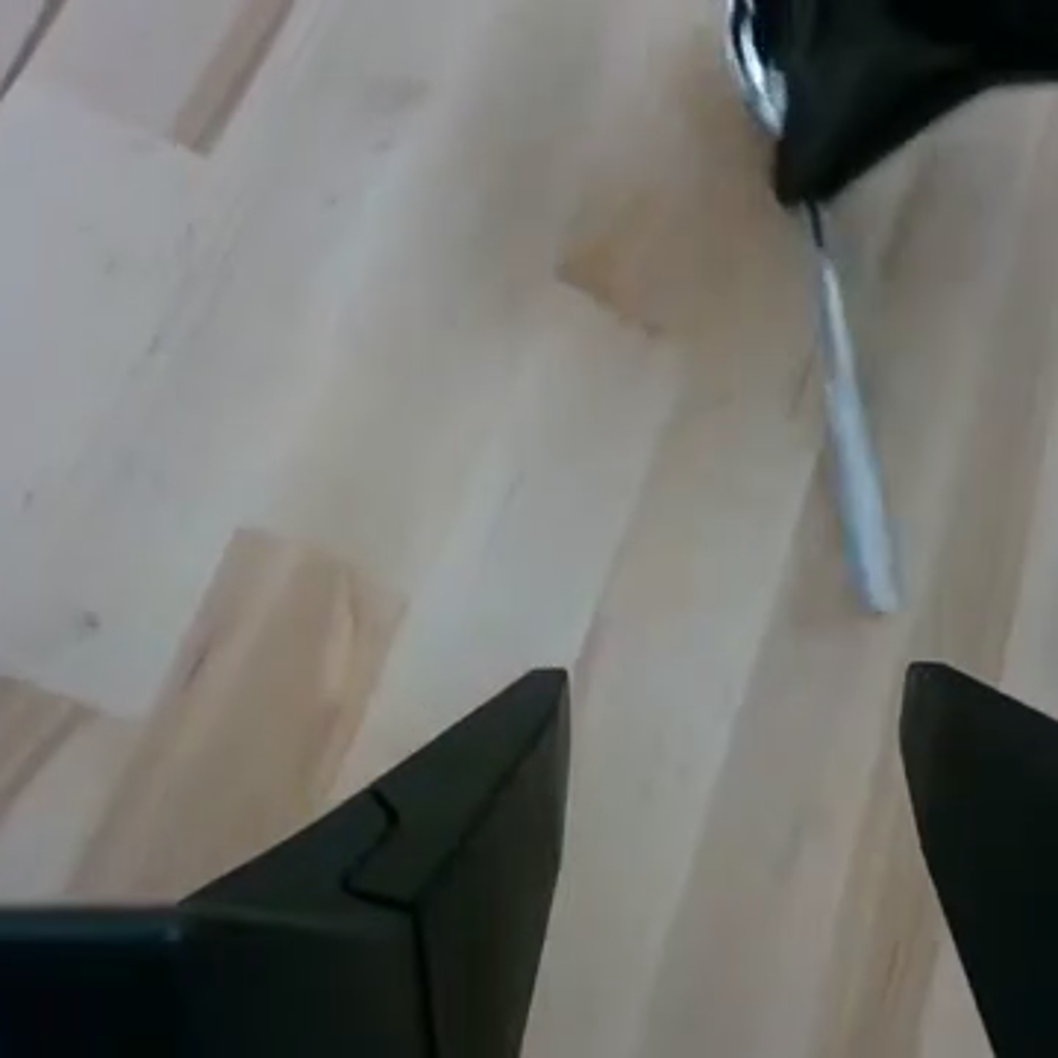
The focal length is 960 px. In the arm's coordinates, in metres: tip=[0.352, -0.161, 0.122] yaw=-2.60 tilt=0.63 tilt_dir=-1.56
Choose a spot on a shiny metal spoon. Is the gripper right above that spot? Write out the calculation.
Shiny metal spoon: pixel (759, 77)
Going straight down, the gripper lands at: (511, 708)
Gap right in the picture ≈ 0.065 m
Gap up in the picture ≈ 0.178 m
Picture right, in the arm's axes = (cos(yaw), sin(yaw)) = (cos(-2.60), sin(-2.60)) = (-0.857, -0.516)
Picture up, in the arm's axes = (-sin(yaw), cos(yaw)) = (0.516, -0.857)
Move = gap right · picture right + gap up · picture up = 0.065 · (-0.857, -0.516) + 0.178 · (0.516, -0.857) = (0.036, -0.186) m
Goal = tip + move = (0.352, -0.161) + (0.036, -0.186) = (0.388, -0.347) m
Length of the move = √(0.036² + (-0.186)²) = 0.189 m
Lined up (within 0.02 m)? 0.189 ≥ 0.02, so no
